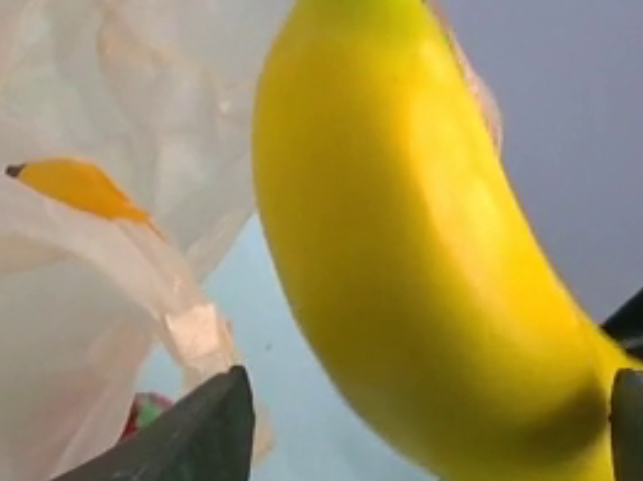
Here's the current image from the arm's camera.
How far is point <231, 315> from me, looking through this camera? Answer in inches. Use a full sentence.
The distance between the lens and point <231, 315> is 23 inches.
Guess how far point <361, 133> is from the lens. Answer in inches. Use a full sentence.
The estimated depth of point <361, 133> from the camera is 5 inches.
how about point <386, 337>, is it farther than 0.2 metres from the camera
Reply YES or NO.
NO.
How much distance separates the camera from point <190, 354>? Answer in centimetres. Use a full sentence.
Seen from the camera, point <190, 354> lies at a depth of 22 centimetres.
